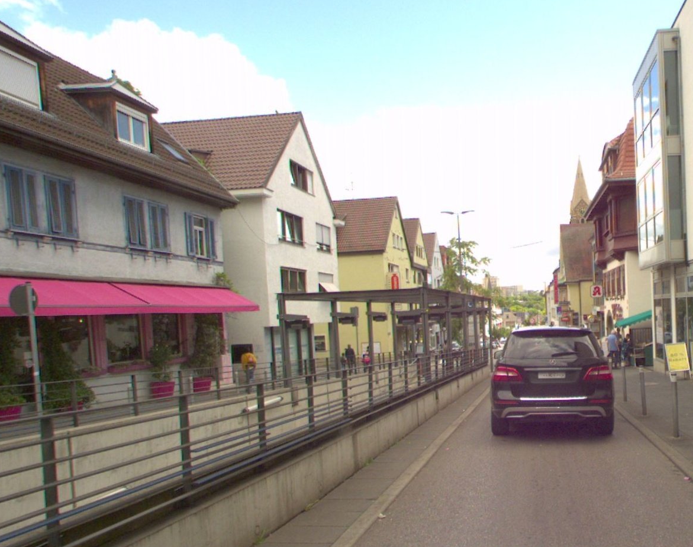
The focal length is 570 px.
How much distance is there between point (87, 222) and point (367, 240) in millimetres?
30569

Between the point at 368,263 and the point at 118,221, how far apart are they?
28.4m

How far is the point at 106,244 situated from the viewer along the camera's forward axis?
19376mm

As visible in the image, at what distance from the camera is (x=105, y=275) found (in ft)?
63.1

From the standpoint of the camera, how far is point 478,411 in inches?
452

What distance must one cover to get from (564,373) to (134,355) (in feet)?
59.2

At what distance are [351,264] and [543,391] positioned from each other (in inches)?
1584

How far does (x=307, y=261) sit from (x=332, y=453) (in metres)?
26.1

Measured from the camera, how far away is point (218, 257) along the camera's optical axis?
24.8m

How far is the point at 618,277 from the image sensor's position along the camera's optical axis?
92.2 ft

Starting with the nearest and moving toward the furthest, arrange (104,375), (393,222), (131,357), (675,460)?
(675,460) < (104,375) < (131,357) < (393,222)

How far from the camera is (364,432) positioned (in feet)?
23.4

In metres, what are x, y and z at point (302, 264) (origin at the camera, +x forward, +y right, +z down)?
(31.37, -1.86, -0.38)

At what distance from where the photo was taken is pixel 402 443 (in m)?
8.33

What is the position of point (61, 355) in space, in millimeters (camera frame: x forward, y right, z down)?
(17157, -6726, 2137)

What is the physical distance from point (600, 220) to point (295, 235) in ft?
58.0

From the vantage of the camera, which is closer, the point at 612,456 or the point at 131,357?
the point at 612,456

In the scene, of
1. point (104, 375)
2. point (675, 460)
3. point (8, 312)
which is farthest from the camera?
point (104, 375)

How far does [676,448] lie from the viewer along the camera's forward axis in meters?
6.39

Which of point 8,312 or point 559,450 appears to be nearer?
point 559,450

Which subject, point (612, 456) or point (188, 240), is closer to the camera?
point (612, 456)

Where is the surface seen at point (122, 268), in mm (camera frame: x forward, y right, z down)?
(19924, -6164, -42)

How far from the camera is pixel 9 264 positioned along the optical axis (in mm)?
16519
